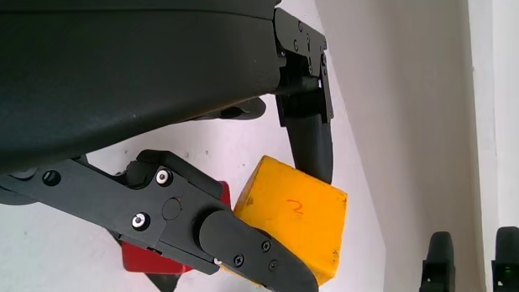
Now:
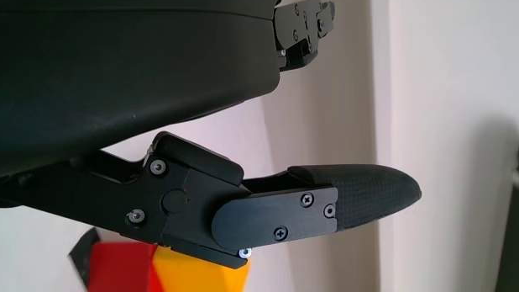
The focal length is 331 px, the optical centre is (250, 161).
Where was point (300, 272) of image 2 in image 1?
[386, 206]
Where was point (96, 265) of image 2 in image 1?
hidden
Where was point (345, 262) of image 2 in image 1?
[441, 194]
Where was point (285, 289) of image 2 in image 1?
[370, 225]
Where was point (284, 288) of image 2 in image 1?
[368, 224]
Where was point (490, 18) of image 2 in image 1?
out of view
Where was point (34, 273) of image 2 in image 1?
[47, 230]
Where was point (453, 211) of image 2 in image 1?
out of view
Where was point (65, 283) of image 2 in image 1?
[91, 237]
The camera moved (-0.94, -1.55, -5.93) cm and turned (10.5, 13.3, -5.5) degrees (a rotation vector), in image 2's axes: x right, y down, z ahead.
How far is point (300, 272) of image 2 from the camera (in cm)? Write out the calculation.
Match in image 1: (386, 206)
Lens distortion: small
Without the rotation = (386, 206) rotated by (-10.5, -13.3, 5.5) degrees = (299, 274)
Disparity in y = 274 − 272 = 2 px, too small to triangulate
Depth ≈ 72.8 cm
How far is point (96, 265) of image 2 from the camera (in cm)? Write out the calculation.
Match in image 1: hidden, so can't triangulate
Depth ≈ 20.6 cm
